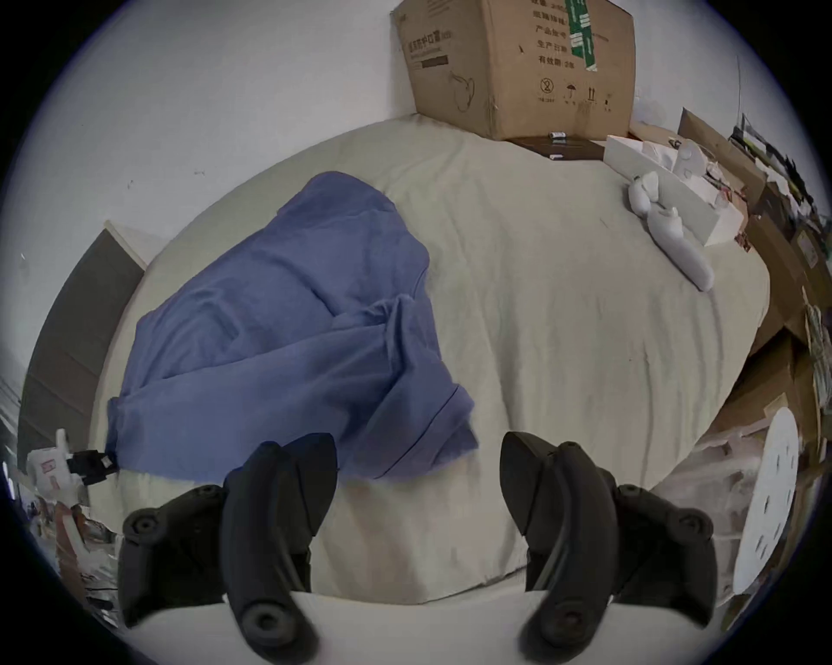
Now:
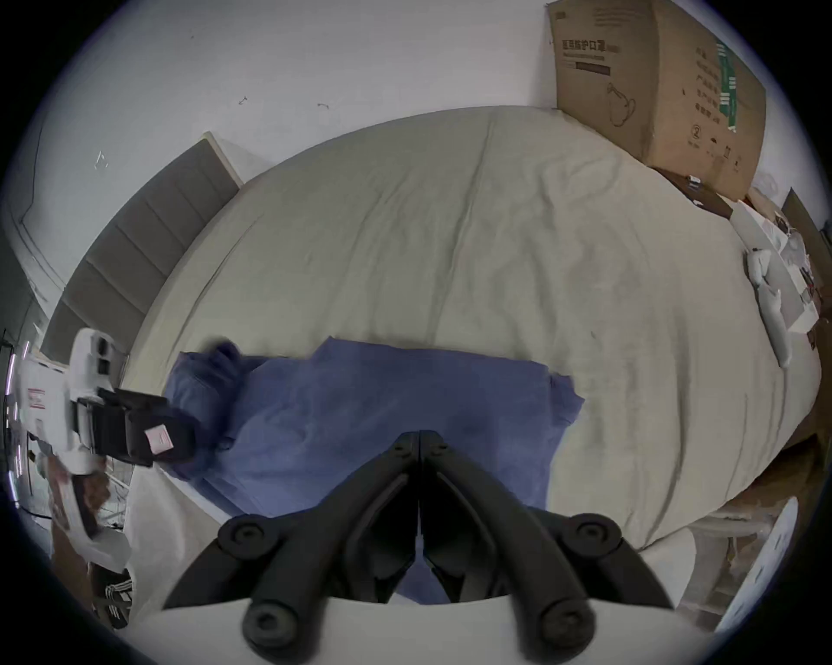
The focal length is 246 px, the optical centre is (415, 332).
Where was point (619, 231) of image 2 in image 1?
[432, 223]
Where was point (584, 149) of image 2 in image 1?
[425, 146]
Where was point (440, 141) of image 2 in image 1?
[289, 185]
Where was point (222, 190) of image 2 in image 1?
[130, 277]
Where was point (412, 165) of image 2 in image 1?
[259, 220]
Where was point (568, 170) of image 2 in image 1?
[396, 176]
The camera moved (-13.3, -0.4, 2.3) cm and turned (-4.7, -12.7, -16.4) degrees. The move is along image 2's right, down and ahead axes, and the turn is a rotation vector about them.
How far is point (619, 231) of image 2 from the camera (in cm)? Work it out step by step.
Match in image 1: (432, 223)
Lens distortion: too large to triangulate
Depth by eye ≈ 21.2 cm
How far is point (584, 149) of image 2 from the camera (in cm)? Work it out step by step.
Match in image 1: (425, 146)
Lens distortion: too large to triangulate
Depth by eye ≈ 33.9 cm
